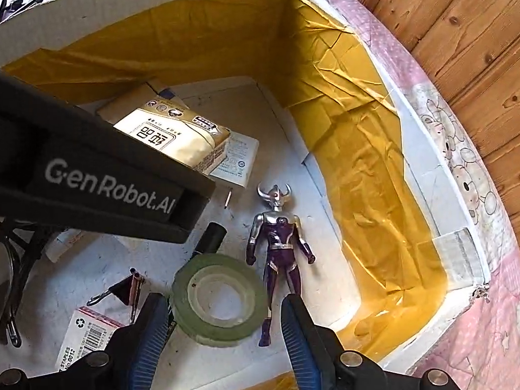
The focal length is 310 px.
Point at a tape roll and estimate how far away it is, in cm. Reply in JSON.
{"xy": [219, 298], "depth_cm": 12.1}
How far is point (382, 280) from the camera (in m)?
0.187
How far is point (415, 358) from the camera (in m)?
0.091
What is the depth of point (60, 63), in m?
0.157
